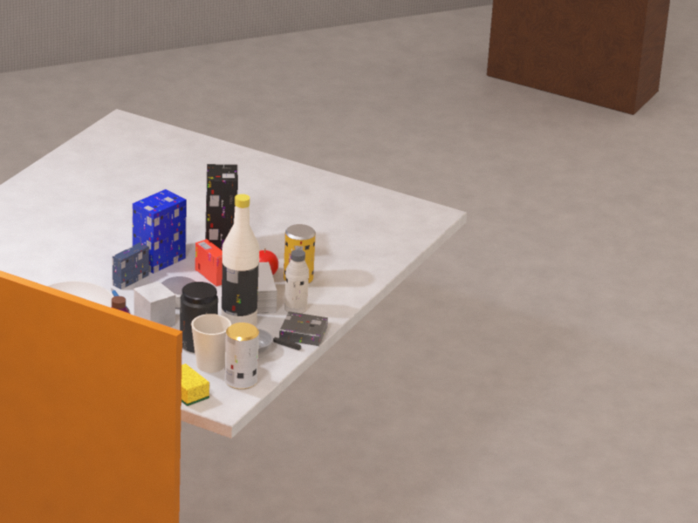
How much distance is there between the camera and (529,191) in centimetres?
710.0

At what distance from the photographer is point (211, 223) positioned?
5.008 m

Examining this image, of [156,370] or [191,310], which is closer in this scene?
[156,370]

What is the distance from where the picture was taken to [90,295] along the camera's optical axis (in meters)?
4.871

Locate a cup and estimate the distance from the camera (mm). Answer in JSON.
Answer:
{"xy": [209, 342], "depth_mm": 4616}

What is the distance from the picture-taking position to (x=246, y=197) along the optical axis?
469.0 cm

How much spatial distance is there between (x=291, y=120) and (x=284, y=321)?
270.3cm

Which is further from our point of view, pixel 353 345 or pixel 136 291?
pixel 353 345

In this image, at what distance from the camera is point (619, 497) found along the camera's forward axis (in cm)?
570.3

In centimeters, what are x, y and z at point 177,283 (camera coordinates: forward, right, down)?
(489.9, -36.6, 4.7)

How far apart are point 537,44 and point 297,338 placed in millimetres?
3112

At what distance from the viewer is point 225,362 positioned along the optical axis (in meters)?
4.609

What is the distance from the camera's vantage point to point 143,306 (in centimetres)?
477.8

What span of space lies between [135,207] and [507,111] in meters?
2.831

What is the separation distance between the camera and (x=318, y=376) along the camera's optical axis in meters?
6.119

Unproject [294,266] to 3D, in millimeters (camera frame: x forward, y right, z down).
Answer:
(4832, -115, 10)

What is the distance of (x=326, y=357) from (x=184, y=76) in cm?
180.5

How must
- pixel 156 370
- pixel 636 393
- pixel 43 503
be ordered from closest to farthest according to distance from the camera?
pixel 156 370, pixel 43 503, pixel 636 393
